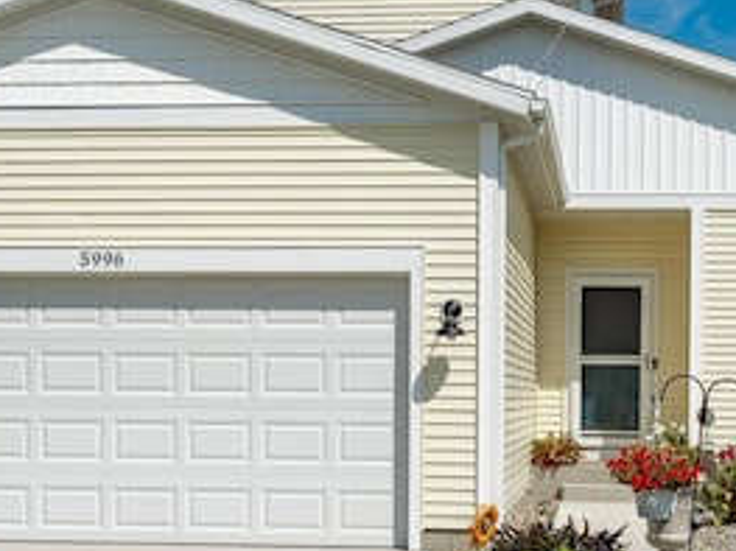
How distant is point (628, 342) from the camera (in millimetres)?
17293

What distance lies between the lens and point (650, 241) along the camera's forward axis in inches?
675

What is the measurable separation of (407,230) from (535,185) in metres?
3.16

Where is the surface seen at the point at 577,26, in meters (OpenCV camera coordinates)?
(2.26, -2.68, 16.26)

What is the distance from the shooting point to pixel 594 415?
17.3m

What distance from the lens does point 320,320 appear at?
12.0 metres

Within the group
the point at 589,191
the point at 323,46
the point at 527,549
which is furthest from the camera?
the point at 589,191

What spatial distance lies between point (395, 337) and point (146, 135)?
254 centimetres

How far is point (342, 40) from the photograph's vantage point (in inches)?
458

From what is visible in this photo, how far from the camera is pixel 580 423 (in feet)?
56.7

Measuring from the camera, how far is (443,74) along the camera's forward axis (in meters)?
11.4

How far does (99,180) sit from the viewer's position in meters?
12.2

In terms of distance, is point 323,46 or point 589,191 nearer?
point 323,46

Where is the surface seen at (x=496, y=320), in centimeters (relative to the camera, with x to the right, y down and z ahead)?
(100, 34, 1179)

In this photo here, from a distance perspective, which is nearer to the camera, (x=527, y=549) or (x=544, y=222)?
(x=527, y=549)

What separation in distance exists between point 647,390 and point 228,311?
6.68 meters

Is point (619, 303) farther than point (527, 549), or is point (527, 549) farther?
point (619, 303)

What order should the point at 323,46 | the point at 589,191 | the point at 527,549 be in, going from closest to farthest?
the point at 527,549, the point at 323,46, the point at 589,191

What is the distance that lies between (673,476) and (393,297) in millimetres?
2781

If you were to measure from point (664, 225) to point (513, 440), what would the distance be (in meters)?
4.68

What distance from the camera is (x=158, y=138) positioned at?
39.8 feet

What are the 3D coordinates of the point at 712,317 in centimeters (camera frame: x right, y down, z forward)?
(367, 45, 1623)

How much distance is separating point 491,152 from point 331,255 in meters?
1.48
